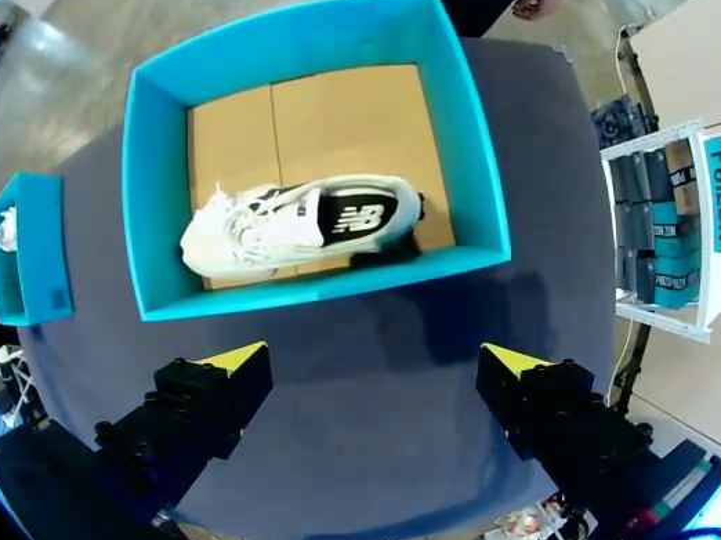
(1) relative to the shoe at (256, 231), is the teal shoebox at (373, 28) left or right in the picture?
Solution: right
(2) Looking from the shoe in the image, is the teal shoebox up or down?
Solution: up
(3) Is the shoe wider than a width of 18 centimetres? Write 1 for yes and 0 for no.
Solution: 0
